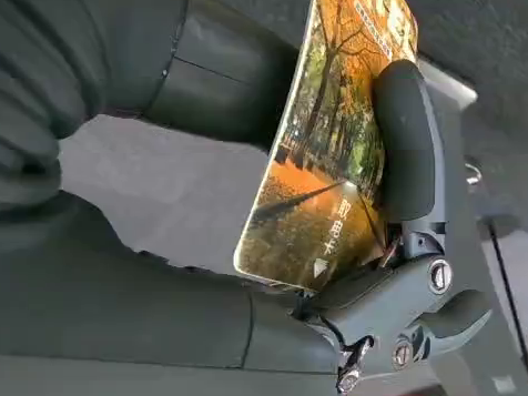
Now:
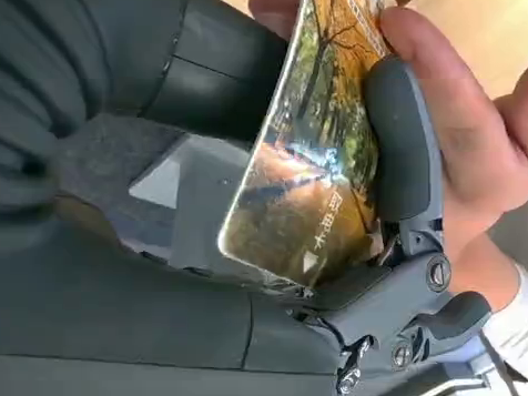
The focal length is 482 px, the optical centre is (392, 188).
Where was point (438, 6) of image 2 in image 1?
out of view
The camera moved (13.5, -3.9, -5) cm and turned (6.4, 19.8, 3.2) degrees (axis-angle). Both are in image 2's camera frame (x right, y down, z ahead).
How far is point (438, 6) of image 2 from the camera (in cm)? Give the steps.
In image 1: out of view, so can't triangulate
Depth by eye ≈ 37.6 cm
